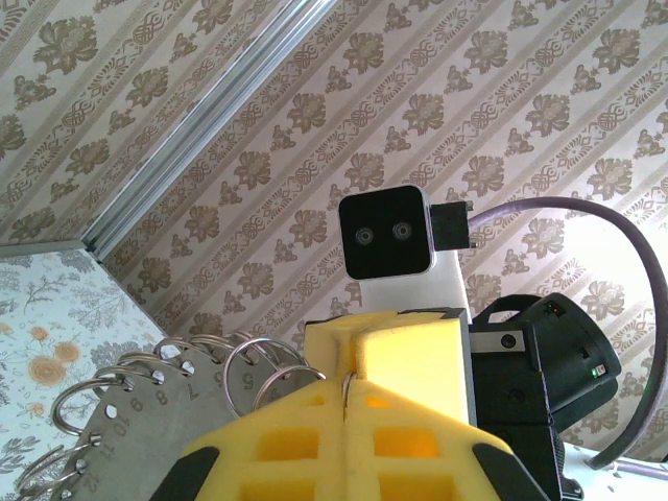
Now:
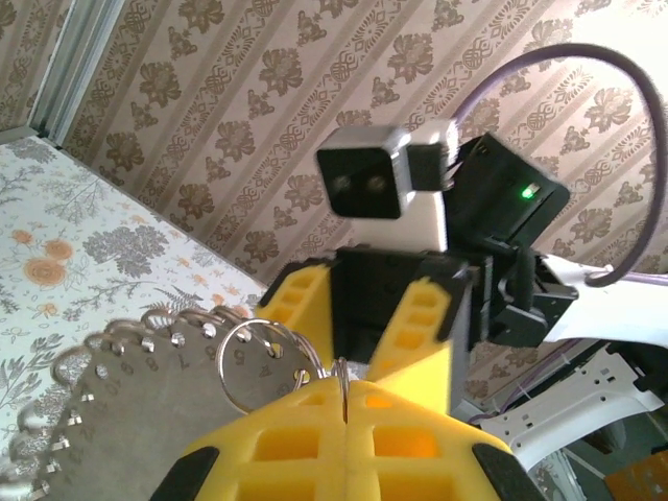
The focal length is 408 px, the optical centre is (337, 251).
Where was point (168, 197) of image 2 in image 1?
[182, 322]
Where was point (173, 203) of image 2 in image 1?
[185, 328]
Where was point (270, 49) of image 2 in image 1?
[303, 209]
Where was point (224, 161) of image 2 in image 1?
[242, 297]
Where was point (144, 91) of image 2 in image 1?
[188, 227]
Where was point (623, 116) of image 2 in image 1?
[618, 308]
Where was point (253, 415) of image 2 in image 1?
on the gripper
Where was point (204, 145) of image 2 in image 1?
[227, 280]
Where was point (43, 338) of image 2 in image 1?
[19, 439]
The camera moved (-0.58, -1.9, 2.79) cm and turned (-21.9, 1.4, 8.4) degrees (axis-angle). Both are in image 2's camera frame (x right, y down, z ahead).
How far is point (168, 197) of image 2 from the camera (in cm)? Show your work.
In image 1: (182, 322)
Lens distortion: small
Corrected for the turn = (182, 322) rotated by (21.9, -1.4, -8.4) degrees = (172, 188)
Parallax in y = 188 - 197 = -9 px, too small to triangulate
Depth by eye ≈ 72.3 cm
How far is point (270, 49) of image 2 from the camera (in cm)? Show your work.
In image 1: (303, 209)
Lens distortion: small
Corrected for the turn = (303, 209) rotated by (21.9, -1.4, -8.4) degrees = (269, 44)
Parallax in y = 44 - 49 = -5 px, too small to triangulate
Depth by eye ≈ 60.0 cm
